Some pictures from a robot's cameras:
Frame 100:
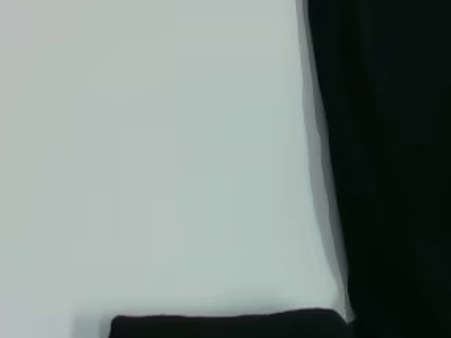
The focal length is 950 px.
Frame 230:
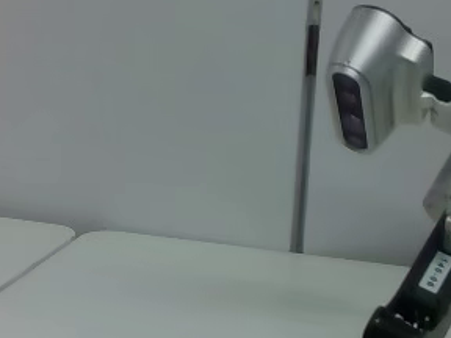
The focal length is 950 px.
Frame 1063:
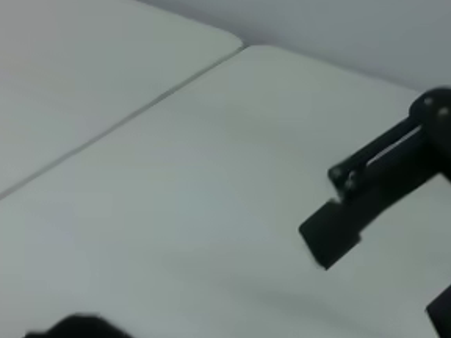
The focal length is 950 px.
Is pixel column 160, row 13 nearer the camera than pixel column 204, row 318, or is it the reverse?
It's pixel column 204, row 318.
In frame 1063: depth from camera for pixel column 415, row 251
Depth: 57.3 cm.
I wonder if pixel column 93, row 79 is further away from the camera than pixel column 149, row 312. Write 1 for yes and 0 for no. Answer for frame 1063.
1
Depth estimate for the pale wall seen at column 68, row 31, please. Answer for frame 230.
The pale wall seen at column 68, row 31 sits about 85.4 cm away.
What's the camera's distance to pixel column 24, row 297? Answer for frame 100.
The depth is 22.4 cm.
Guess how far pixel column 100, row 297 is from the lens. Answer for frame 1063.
46.3 cm.
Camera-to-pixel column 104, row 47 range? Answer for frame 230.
Pixel column 104, row 47 sits about 85.1 cm away.
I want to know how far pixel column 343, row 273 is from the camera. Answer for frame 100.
It's 28.2 cm away.
